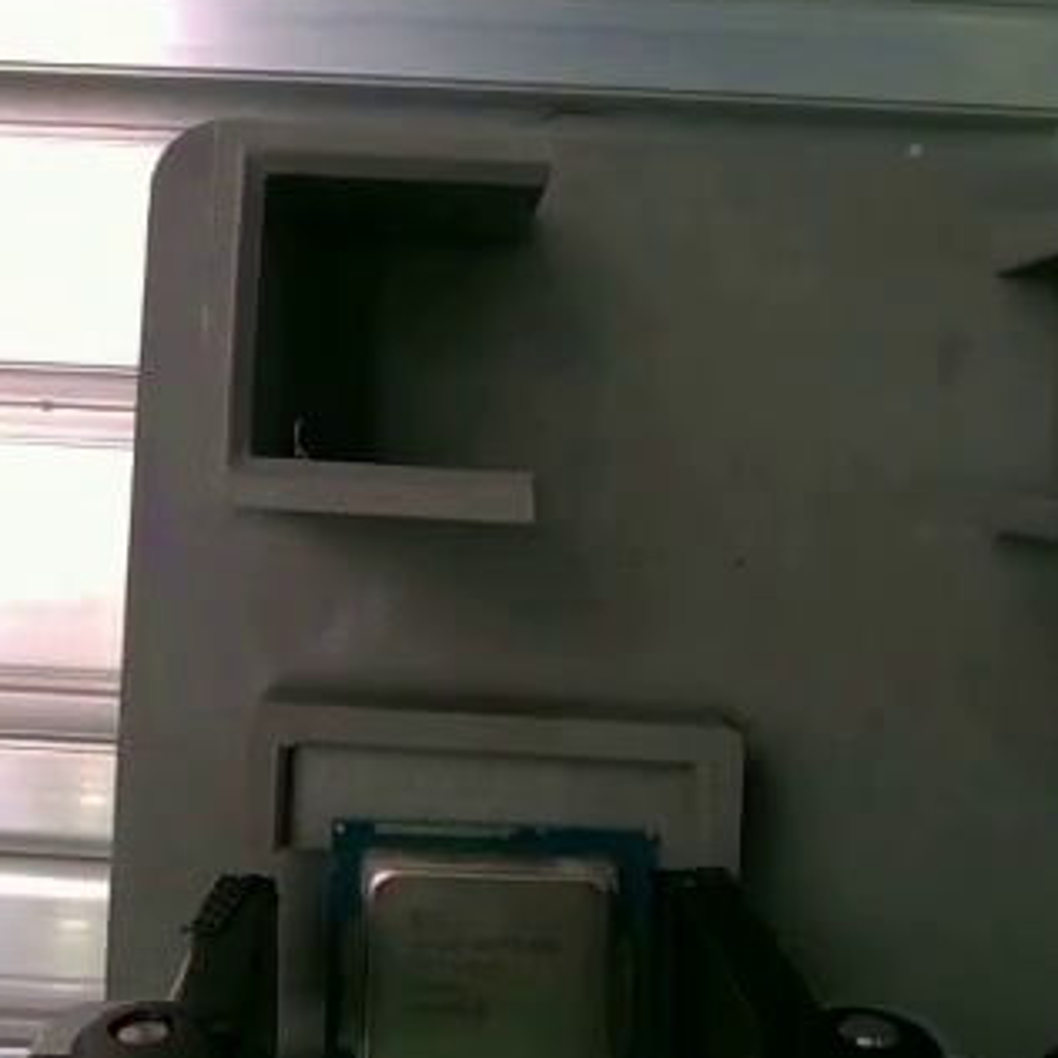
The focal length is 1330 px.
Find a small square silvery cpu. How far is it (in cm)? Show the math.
Location: (487, 939)
Edges: (333, 979), (637, 988)
Apparent size = √((637 − 333)² + (988 − 979)²) = 304 px
Actual size ≈ 3.5 cm
Depth = focal length × actual size ÷ apparent size = 1330 × 3.5 ÷ 304 = 15.3 cm
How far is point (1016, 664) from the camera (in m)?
0.165
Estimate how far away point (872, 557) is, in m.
0.165
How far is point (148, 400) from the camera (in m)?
0.169
